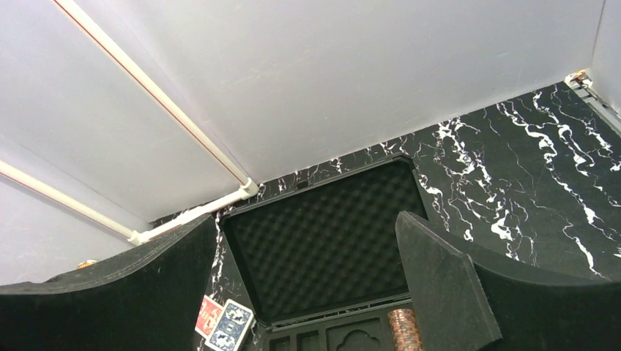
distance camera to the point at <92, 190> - 0.842 m
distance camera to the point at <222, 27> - 0.561 m
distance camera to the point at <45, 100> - 0.648 m
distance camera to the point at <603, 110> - 0.584 m
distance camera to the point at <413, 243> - 0.125 m
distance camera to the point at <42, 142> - 0.726 m
